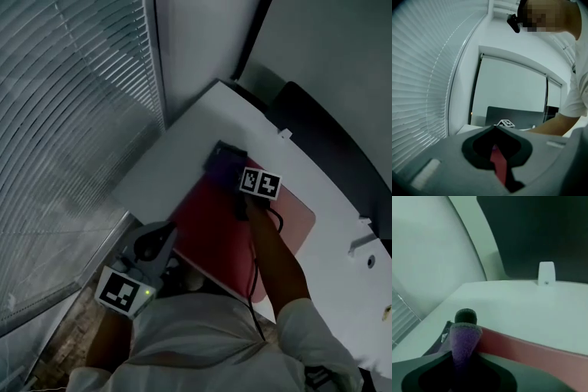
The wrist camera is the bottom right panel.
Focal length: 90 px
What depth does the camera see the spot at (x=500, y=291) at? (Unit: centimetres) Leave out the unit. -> 27.4
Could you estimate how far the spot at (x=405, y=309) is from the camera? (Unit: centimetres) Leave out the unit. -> 21.7
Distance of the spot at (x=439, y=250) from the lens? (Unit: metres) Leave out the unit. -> 0.310
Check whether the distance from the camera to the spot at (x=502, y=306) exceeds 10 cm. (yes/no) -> Yes.
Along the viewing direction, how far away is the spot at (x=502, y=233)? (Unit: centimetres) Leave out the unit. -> 20.5
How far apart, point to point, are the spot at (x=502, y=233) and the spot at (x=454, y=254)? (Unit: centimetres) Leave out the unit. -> 24.9
